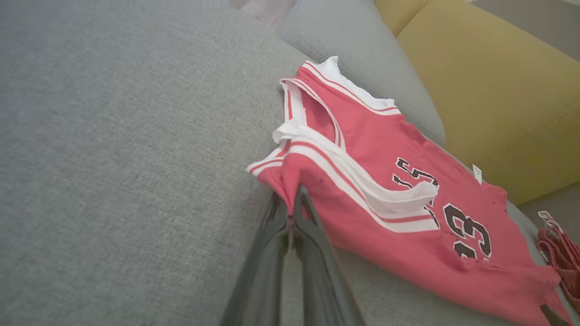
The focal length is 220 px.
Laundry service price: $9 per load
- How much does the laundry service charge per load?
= The laundry service charges $9 per load.
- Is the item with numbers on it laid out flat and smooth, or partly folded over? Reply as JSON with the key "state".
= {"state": "partly folded over"}
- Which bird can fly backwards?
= the hummingbird
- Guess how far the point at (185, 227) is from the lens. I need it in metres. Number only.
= 0.118
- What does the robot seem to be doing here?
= picking up or folding clothing
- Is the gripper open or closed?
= closed
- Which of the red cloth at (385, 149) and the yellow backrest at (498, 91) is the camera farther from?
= yellow backrest
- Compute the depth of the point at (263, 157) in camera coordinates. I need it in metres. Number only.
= 0.166
